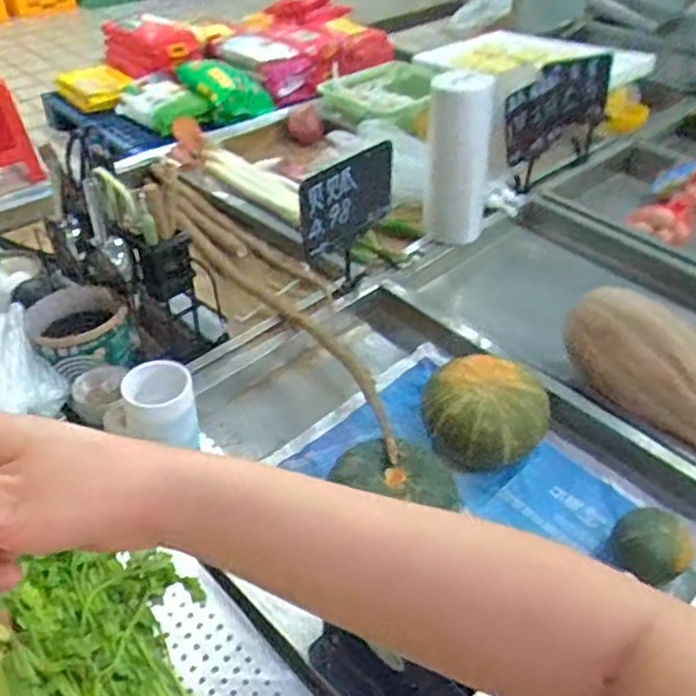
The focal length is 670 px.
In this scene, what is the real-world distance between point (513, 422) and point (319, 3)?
1.944 metres

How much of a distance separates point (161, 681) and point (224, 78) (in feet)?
6.140

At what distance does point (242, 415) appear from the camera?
3.052ft

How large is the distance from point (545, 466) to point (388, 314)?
0.322 meters

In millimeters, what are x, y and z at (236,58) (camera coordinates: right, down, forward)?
(-356, -921, 2141)

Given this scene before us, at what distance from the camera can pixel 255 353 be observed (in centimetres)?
95.9

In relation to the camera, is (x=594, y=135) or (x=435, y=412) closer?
(x=435, y=412)

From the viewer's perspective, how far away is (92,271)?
0.938 meters

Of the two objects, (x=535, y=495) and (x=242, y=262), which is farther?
(x=242, y=262)

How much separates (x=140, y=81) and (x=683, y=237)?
1722mm

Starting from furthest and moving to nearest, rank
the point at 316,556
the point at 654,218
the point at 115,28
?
the point at 115,28
the point at 654,218
the point at 316,556

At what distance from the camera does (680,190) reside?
3.711 ft

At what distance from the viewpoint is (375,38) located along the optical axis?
86.44 inches

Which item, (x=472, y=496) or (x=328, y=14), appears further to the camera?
(x=328, y=14)

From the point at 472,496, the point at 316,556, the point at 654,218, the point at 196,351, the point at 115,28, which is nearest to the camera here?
the point at 316,556

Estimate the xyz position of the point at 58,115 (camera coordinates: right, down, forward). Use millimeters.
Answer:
(-938, -754, 2180)

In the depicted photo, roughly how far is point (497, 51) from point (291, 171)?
524 mm

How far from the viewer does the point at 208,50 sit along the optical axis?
217.1 cm

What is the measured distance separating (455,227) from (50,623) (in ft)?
2.651

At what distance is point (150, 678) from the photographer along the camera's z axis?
2.110 feet

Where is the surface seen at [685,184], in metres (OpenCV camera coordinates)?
(0.564, -0.273, 1.124)

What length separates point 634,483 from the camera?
0.832 metres

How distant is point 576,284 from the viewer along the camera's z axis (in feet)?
3.760
